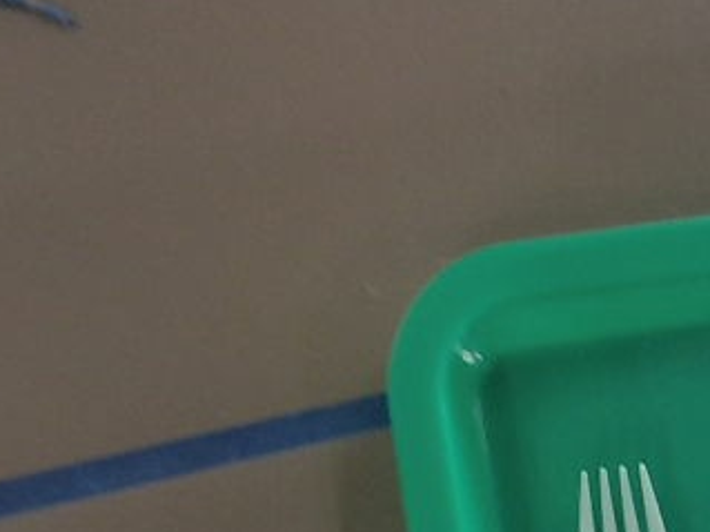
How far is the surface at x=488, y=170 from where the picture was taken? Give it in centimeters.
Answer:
29.9 cm
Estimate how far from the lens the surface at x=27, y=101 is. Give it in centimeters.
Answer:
31.1 cm
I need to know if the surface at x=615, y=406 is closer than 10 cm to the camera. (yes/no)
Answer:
no
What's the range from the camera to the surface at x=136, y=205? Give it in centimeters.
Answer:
30.4 cm
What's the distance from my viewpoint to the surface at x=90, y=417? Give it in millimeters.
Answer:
294 mm
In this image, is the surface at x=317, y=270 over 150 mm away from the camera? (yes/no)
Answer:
yes
